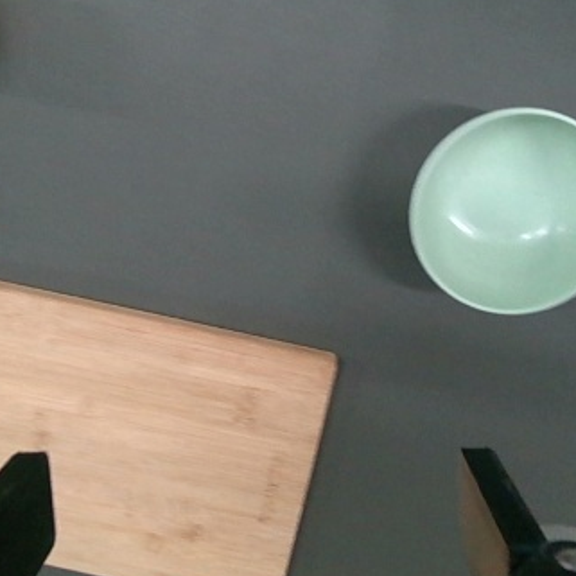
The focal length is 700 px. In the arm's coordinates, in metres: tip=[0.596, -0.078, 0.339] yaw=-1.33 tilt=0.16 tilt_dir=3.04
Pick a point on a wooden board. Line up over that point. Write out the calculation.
Wooden board: pixel (110, 424)
Going straight down, the gripper lands at: (313, 202)
Offset right in the picture ≈ -0.162 m
Offset up in the picture ≈ -0.176 m
Picture right, in the arm's axes = (cos(yaw), sin(yaw)) = (cos(-1.33), sin(-1.33)) = (0.238, -0.971)
Picture up, in the arm's axes = (-sin(yaw), cos(yaw)) = (0.971, 0.238)
Move = offset right · picture right + offset up · picture up = -0.162 · (0.238, -0.971) + (-0.176) · (0.971, 0.238) = (-0.209, 0.115) m
Goal = tip + move = (0.596, -0.078) + (-0.209, 0.115) = (0.387, 0.037) m
Length of the move = √((-0.209)² + 0.115²) = 0.239 m
Lined up before moving (within 0.02 m)? 0.239 ≥ 0.02, so no
